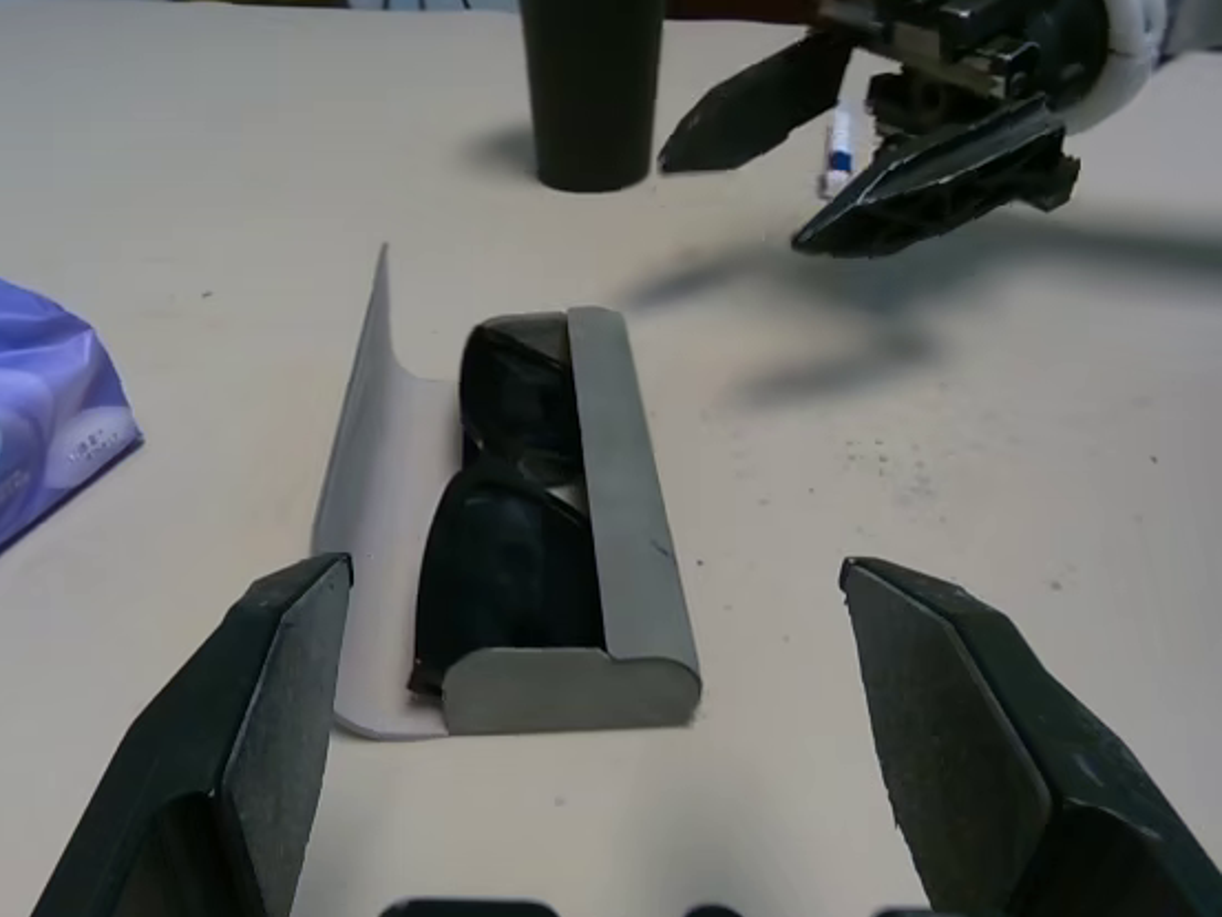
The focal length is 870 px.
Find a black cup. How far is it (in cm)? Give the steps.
Location: (591, 12)
Edge pixels: (529, 75), (657, 75)
Size in pixels = 657 - 529 = 128 px
Physical size ≈ 6.0 cm
Depth = focal length × physical size / size in pixels = 870 × 6.0 / 128 = 40.8 cm
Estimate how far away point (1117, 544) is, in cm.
22.7
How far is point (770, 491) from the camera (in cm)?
25.3
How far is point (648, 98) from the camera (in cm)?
41.7
